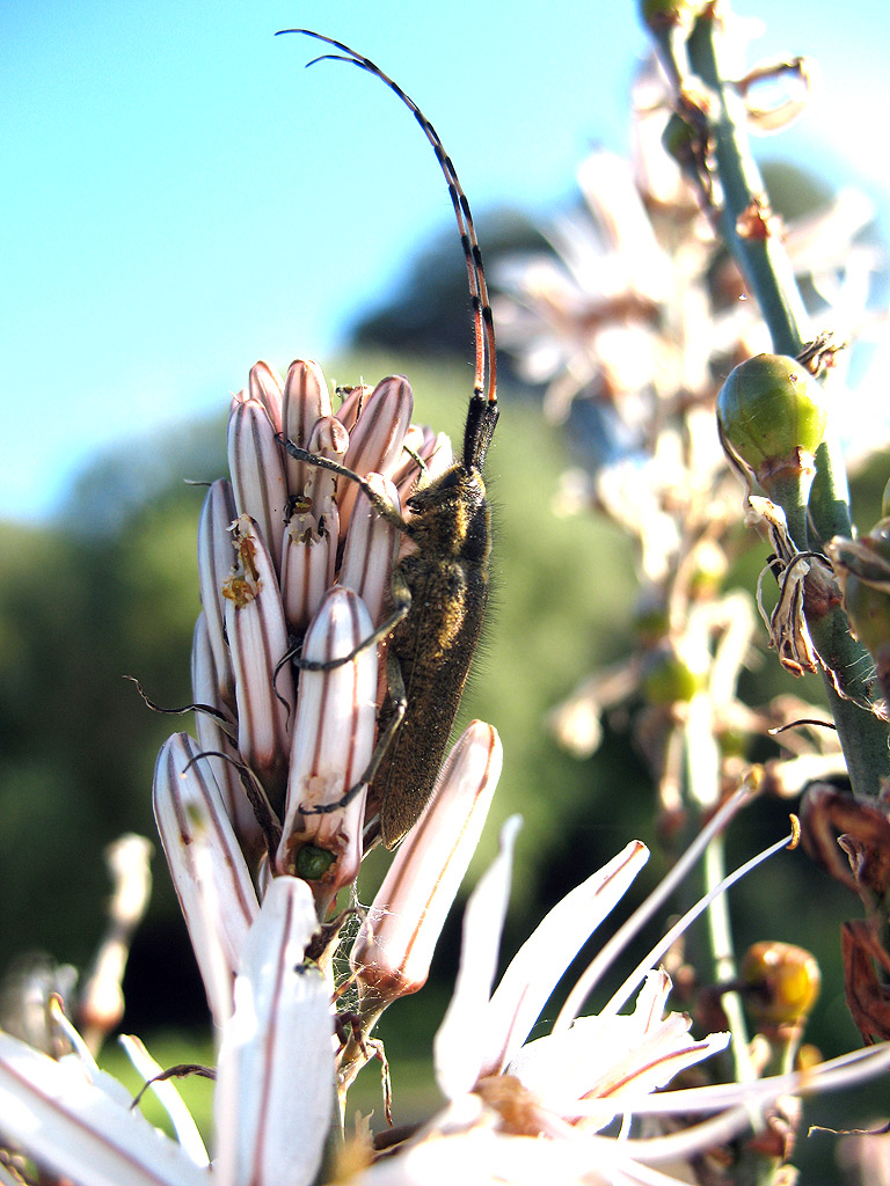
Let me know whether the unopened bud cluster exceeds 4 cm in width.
no

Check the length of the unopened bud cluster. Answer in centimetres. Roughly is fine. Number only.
3

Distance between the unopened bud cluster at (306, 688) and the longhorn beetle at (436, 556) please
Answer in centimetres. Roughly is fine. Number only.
1

